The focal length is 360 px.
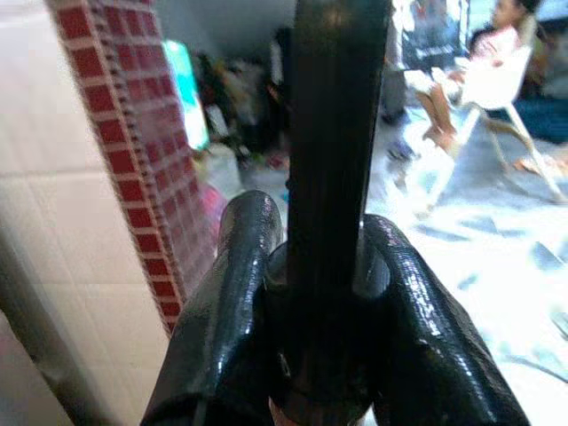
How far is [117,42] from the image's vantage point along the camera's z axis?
52.5cm

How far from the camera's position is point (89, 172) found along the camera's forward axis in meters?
0.597

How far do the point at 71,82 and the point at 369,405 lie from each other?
0.611 m

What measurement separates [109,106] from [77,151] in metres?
0.108

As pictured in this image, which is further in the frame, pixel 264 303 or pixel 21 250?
pixel 21 250

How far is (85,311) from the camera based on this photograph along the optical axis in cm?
76.5

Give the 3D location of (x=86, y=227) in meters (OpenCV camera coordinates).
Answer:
(-0.360, 0.029, 0.654)

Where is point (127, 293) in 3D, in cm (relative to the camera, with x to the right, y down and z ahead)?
(-30.8, 16.0, 70.4)

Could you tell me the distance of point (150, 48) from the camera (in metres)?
0.609

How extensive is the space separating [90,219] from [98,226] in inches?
0.79

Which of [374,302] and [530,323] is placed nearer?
[374,302]

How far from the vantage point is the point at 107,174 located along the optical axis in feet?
1.930

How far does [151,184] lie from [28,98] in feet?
0.739

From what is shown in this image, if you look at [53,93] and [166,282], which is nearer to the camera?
[53,93]

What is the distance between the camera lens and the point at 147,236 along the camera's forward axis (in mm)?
625

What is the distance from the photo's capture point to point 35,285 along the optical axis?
2.511 feet

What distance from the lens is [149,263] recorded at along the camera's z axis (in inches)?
25.66
